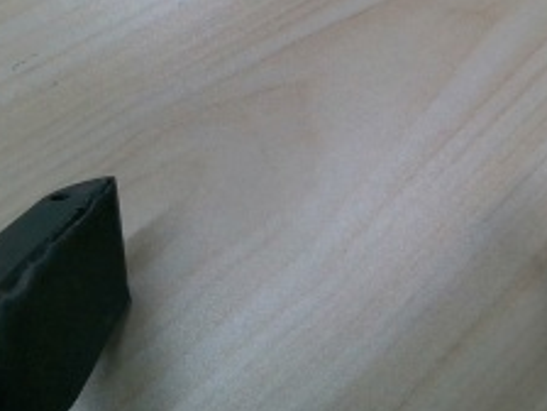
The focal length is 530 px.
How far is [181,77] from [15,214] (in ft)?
0.16

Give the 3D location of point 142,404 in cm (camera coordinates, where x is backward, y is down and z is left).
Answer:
(-9.7, 3.5, 2.3)

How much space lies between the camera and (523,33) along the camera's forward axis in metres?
0.13

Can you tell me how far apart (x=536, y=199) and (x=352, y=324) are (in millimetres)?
48

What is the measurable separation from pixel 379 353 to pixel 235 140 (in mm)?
54

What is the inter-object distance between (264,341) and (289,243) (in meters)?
0.02

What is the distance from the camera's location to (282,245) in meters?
0.11

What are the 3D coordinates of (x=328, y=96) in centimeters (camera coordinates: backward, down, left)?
(-12.3, -2.6, -1.3)

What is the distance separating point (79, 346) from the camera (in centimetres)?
7.3

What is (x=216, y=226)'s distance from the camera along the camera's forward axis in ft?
0.36

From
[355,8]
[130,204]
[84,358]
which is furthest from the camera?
[355,8]

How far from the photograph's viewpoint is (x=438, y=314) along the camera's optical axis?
0.10 m

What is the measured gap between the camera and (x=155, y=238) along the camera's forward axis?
110 millimetres

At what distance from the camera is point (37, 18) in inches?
5.32

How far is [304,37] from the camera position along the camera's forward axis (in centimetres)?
13.0

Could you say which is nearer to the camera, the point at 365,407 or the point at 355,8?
the point at 365,407

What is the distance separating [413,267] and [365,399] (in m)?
0.03

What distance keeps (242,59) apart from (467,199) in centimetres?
6.2

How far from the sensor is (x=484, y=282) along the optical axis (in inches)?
4.09

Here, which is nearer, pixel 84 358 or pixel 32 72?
pixel 84 358

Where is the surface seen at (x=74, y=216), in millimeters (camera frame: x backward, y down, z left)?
(-72, 1, 27)

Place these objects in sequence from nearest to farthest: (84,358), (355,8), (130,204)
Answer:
1. (84,358)
2. (130,204)
3. (355,8)
